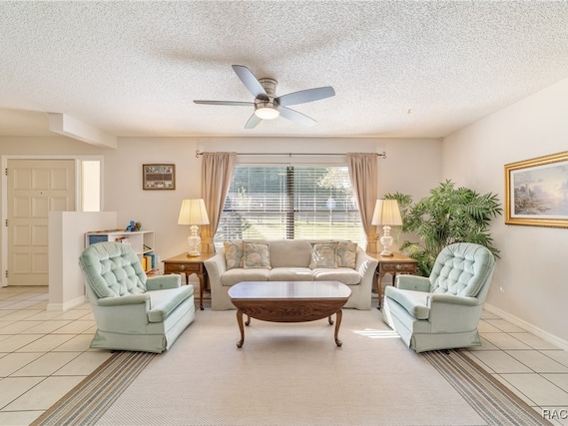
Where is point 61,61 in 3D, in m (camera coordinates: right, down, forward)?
(-1.87, -1.28, 2.41)

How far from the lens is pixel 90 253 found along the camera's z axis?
2713 mm

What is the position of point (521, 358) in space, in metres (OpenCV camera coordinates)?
(2.13, 1.30, 2.36)

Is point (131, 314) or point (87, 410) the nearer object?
point (87, 410)

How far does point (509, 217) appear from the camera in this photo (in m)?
3.15

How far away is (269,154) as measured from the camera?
4.72m

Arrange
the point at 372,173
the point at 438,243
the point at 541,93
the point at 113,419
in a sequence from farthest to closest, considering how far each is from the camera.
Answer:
the point at 372,173
the point at 438,243
the point at 541,93
the point at 113,419

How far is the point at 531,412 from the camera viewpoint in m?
1.73

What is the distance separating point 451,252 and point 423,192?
199 centimetres

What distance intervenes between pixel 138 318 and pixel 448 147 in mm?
4950

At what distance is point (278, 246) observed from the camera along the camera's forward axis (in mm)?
4321

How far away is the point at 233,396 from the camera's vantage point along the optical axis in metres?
1.97

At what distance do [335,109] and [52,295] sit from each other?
4.43 metres

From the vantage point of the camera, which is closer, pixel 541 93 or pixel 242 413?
pixel 242 413

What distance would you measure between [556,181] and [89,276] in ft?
15.0

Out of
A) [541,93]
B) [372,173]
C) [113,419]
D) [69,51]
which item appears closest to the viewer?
[113,419]

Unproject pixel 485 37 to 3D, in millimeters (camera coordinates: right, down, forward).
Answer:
(1471, -1278, 1931)

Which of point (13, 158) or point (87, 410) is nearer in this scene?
point (87, 410)

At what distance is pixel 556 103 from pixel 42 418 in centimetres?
492

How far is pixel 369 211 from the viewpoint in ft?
15.0

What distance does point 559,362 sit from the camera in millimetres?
2277

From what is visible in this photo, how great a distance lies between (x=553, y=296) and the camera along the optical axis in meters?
2.62

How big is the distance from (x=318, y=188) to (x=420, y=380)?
3202 millimetres
